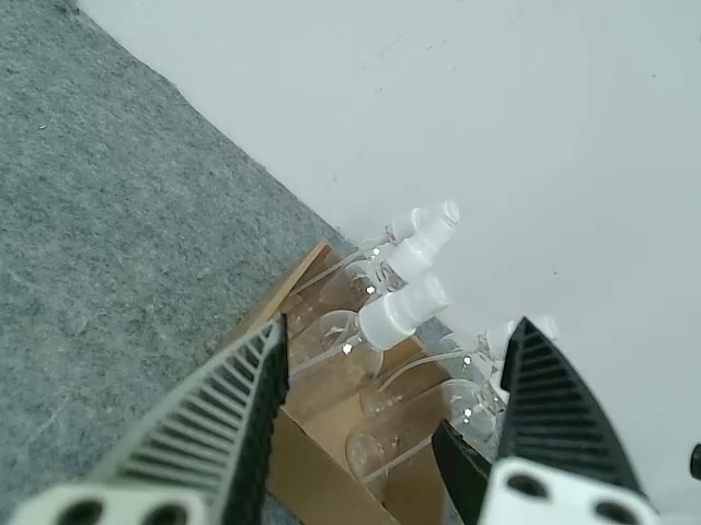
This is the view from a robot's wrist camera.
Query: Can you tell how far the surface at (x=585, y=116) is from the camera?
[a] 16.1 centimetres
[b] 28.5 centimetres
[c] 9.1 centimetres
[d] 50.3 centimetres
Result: [d]
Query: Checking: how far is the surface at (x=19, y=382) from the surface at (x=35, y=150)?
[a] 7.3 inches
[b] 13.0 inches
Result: [a]
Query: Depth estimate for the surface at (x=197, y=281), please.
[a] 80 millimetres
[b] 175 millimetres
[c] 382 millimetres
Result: [c]
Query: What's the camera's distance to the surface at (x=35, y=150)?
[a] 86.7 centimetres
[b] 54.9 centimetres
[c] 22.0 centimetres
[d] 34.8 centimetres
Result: [d]
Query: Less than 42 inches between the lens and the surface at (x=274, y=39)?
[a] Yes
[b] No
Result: [a]
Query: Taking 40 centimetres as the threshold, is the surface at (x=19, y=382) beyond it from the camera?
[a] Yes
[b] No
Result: [b]
